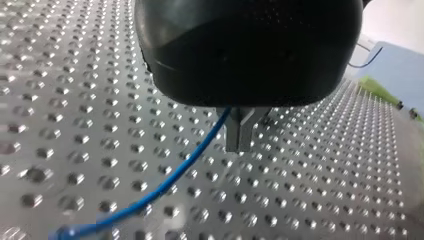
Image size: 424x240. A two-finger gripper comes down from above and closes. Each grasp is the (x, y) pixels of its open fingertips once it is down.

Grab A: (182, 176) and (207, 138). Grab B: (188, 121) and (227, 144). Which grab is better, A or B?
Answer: A

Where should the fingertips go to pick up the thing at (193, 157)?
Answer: [[158, 161], [218, 142]]

